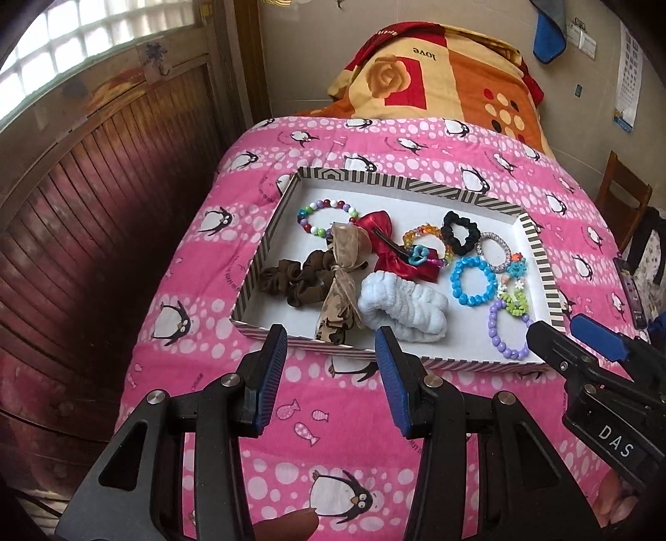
(1) Which object lies further away from the lens, pixel (304, 313) or pixel (162, 159)? Reply in plain English.
Solution: Between pixel (304, 313) and pixel (162, 159), the one lying at greater depth is pixel (162, 159).
(2) Which of pixel (278, 95) and pixel (423, 335) is at the greater distance from the camera? Reply in plain English.
Solution: Of pixel (278, 95) and pixel (423, 335), the camera is farther from pixel (278, 95).
(3) I'm trying to tell which is farther from the camera, pixel (264, 296) or pixel (433, 418). Reply in plain English.
Solution: Ranking pixel (264, 296) and pixel (433, 418) by depth, the farther comes out as pixel (264, 296).
